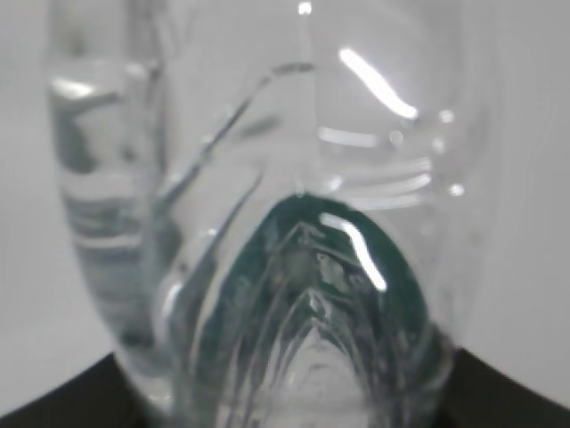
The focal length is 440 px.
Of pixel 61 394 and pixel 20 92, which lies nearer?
pixel 61 394

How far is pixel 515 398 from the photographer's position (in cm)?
6.5

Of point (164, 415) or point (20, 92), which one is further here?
point (20, 92)

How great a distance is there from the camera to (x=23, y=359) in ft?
0.939

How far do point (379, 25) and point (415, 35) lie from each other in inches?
1.14

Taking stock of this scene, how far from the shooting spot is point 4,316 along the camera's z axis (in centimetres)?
26.9

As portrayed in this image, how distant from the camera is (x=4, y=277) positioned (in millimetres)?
267

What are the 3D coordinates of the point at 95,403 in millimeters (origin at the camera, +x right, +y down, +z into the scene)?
(-28, 30, 64)

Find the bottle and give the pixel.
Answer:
[295,223]

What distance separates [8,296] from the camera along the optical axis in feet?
0.888

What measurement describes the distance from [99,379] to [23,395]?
0.909 feet

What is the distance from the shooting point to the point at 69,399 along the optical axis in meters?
0.065

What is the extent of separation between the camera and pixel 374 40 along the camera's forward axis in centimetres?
34.6

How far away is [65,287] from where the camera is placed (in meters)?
0.319

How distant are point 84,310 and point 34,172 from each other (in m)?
0.120

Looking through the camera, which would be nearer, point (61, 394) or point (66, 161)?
point (61, 394)

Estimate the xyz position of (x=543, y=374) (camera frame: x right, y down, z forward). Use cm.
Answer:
(20.3, 13.9, 34.8)
